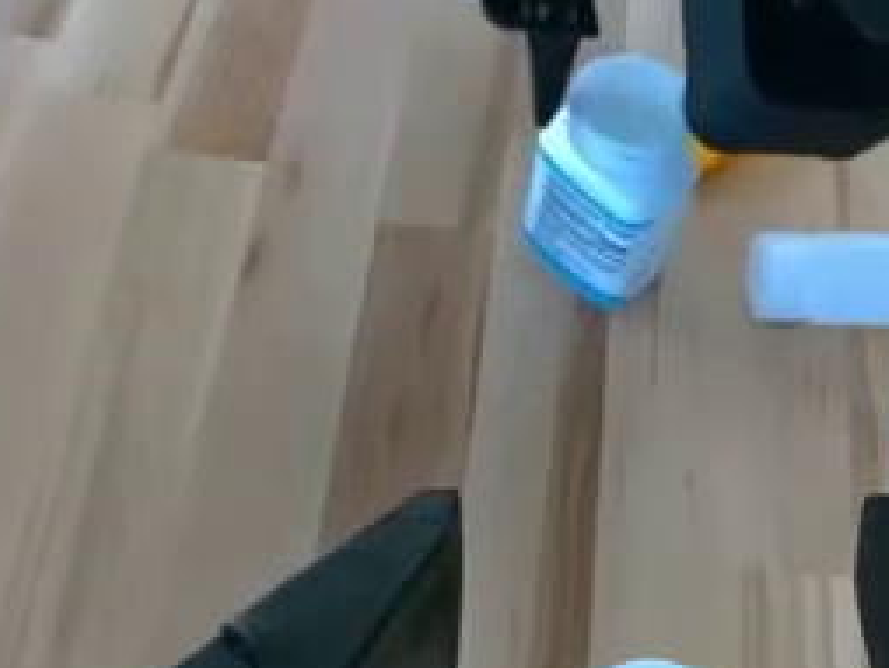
The width of the bottle at (614, 173) is 0.053 m.
Along the camera's viewing axis, the bottle at (614, 173) is 0.359 m out.
